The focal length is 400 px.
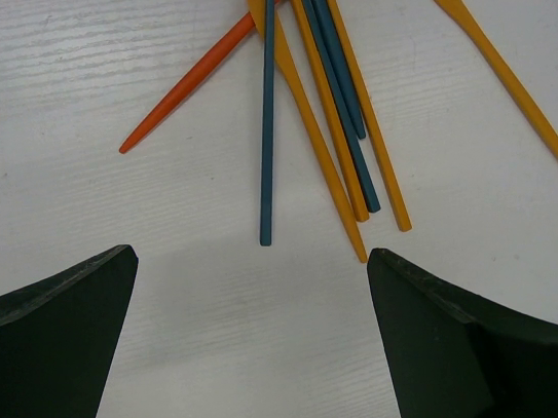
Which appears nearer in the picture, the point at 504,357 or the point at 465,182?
the point at 504,357

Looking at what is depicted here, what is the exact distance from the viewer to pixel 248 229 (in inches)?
9.51

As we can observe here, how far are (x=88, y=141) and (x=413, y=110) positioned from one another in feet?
0.626

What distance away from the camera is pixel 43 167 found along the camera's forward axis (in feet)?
0.710

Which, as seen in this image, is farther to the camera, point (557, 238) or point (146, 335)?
point (557, 238)

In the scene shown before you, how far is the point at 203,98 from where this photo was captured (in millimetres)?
225

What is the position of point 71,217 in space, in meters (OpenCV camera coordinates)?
(-0.118, 0.005, 0.223)

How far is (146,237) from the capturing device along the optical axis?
23.2cm

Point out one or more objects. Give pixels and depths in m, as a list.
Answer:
- teal handle (266, 111): 0.225 m
- red-orange handle (188, 90): 0.221 m

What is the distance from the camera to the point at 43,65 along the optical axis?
20.8 cm

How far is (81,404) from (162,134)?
0.499ft

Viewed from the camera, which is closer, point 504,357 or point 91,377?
point 504,357

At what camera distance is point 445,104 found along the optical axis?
0.250 metres

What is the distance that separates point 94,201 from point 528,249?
281 mm

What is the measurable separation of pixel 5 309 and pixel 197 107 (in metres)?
0.162

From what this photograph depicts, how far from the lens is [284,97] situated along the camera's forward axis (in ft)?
0.763

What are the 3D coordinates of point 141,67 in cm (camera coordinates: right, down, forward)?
(-7.6, -7.8, 21.7)

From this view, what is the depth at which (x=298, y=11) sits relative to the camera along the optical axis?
22.0cm
